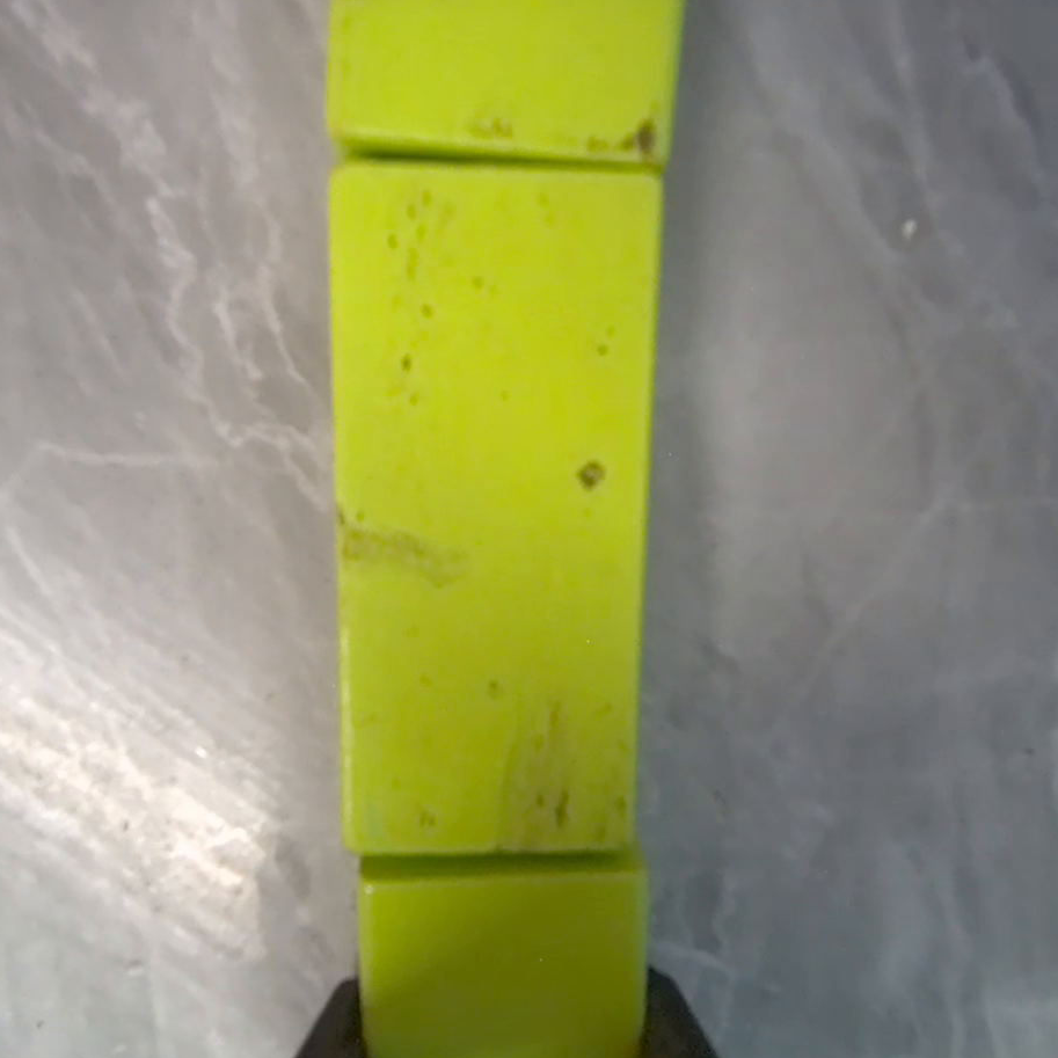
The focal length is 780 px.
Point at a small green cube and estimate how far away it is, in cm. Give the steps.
Pixel: (501, 941)
Edges: (362, 1006), (644, 997)
Span in the image = sqrt((644 - 362)^2 + (1006 - 997)^2) = 282 px
Real span ≈ 2.9 cm
Distance from the camera = focal length * real span / span in the image = 780 * 2.9 / 282 = 8.0 cm
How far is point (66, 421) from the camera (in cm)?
8.4
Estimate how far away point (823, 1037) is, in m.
0.10
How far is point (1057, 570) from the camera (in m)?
0.09
